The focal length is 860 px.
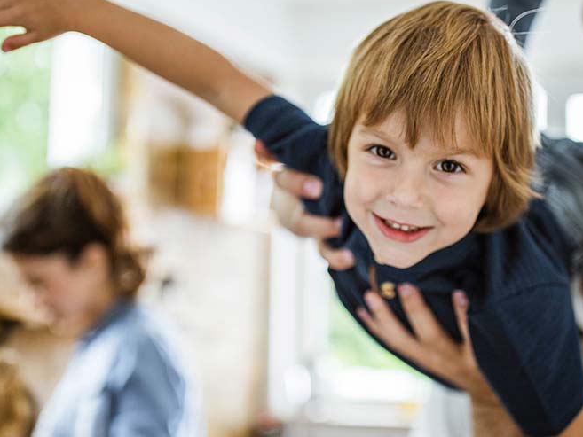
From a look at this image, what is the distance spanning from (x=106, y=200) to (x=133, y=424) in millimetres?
428

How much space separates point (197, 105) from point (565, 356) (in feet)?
8.14

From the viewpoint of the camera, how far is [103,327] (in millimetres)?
1631

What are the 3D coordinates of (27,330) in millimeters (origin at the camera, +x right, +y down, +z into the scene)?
(-694, 294, 2292)

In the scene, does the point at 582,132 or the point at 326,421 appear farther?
the point at 326,421

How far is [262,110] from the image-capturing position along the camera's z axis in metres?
0.83

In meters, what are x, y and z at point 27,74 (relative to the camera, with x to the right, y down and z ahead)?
(-0.70, -0.38, 2.33)

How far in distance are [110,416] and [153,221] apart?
1342 mm

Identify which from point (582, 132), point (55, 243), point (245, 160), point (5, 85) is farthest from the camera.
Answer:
point (245, 160)

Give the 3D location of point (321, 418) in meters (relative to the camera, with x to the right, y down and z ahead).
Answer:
(0.12, 0.80, 3.43)

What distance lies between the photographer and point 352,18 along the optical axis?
3.46m

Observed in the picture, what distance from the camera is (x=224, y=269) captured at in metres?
3.28

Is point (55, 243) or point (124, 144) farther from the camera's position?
point (124, 144)

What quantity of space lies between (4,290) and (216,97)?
58.5 inches

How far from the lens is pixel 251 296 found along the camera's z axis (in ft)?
11.4

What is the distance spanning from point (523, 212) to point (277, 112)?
25 cm

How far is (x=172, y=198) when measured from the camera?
2962 mm

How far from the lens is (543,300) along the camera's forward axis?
0.73 meters

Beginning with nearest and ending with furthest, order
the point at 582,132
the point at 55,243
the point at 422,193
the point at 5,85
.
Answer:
1. the point at 422,193
2. the point at 582,132
3. the point at 55,243
4. the point at 5,85

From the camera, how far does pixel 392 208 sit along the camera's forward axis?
27.4 inches

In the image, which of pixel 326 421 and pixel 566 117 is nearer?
pixel 566 117

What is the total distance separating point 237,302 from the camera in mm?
3374

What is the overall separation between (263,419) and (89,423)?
1952 mm
